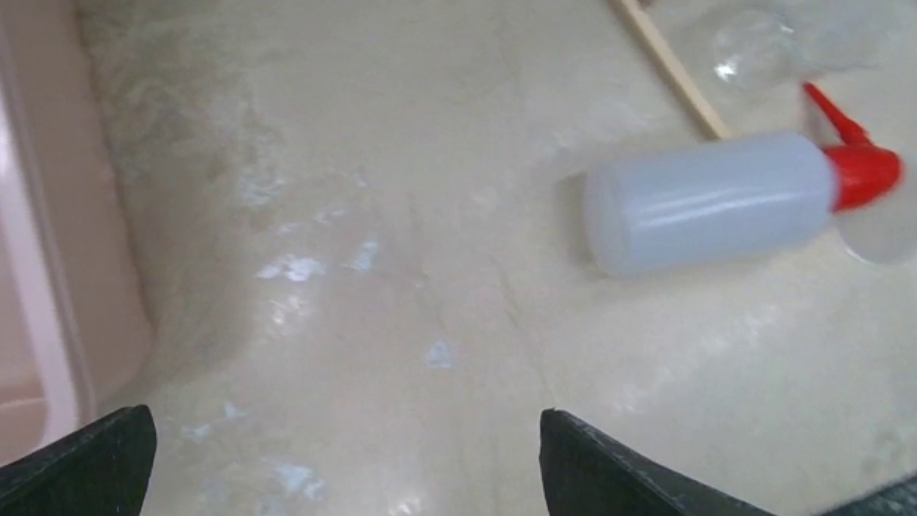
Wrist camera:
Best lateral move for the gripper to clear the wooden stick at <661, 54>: left.
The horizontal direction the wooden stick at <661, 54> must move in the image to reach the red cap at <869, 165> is right.
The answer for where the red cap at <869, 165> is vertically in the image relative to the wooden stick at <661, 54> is down.
